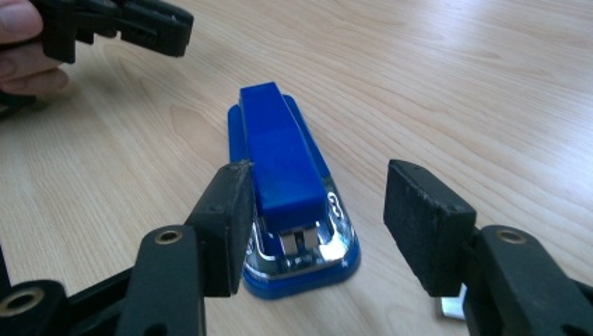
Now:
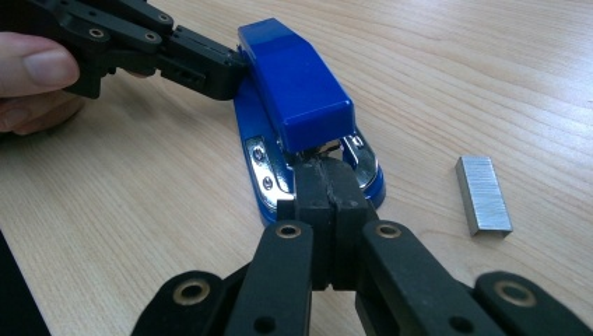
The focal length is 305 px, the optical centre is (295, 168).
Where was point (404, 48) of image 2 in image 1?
[400, 115]
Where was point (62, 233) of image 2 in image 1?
[59, 264]
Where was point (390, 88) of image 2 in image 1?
[381, 155]
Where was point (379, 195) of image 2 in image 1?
[354, 264]
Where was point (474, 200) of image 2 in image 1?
hidden
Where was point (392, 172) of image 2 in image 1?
[370, 242]
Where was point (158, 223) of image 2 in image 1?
hidden
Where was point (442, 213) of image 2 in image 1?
[412, 290]
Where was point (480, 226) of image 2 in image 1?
[443, 309]
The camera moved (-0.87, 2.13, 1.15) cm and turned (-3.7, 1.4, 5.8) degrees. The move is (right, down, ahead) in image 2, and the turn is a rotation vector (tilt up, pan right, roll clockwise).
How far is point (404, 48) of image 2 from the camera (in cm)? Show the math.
In image 1: (400, 115)
Lens distortion: small
Without the rotation = (400, 115) rotated by (3.7, -1.4, -5.8) degrees = (386, 85)
Parallax in y = 85 - 48 = 37 px
Pixels from centre = 85 - 168 = -83 px
Depth = (focal length × move down - pixels from centre × move ahead) / parallax = (305 × 2.13 - (-83) × 1.15) / 37 = (649.65 - (-95.45)) / 37 = 745.1 / 37 = 20.1 cm
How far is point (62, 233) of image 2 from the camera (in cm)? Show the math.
In image 1: (59, 264)
Lens distortion: small
Without the rotation = (59, 264) rotated by (3.7, -1.4, -5.8) degrees = (62, 268)
Parallax in y = 268 - 233 = 35 px
Pixels from centre = 268 - 168 = 100 px
Depth = (focal length × move down - pixels from centre × move ahead) / parallax = (305 × 2.13 - 100 × 1.15) / 35 = (649.65 - 115) / 35 = 534.65 / 35 = 15.3 cm
